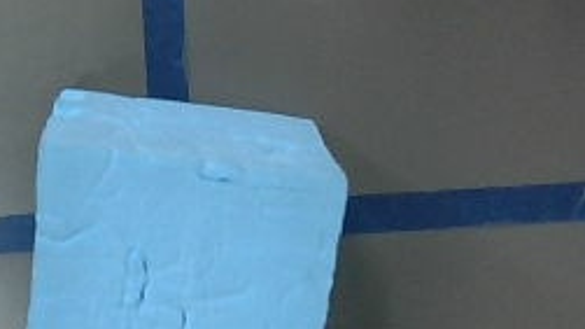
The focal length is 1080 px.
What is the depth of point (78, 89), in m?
0.257
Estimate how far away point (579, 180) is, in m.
0.261
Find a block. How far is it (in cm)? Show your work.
Pixel: (189, 220)
Edges: (35, 258), (326, 295)
Span in the image = sqrt((326 - 35)**2 + (295 - 258)**2) = 293 px
Real span ~ 5.6 cm
Depth = focal length * real span / span in the image = 1080 * 5.6 / 293 = 20.6 cm
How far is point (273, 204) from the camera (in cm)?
20.3
